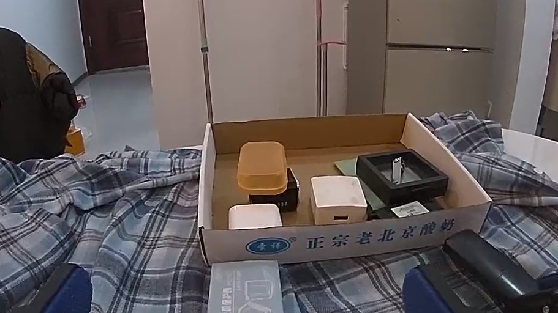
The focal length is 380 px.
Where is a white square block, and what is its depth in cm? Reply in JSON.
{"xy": [338, 196], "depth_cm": 31.9}
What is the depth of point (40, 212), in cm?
30.4
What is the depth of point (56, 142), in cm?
139.3
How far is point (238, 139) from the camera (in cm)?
42.5
